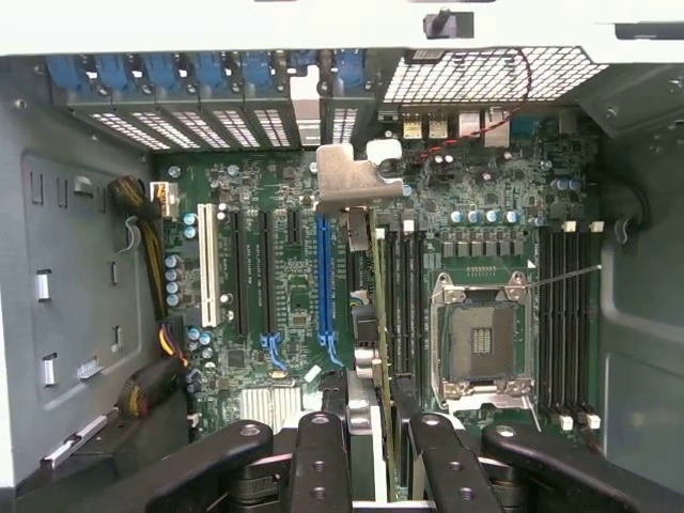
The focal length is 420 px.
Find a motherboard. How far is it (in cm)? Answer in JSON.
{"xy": [274, 280], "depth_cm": 30.3}
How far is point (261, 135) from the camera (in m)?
0.258
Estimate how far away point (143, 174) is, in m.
0.288
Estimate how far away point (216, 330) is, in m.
0.305
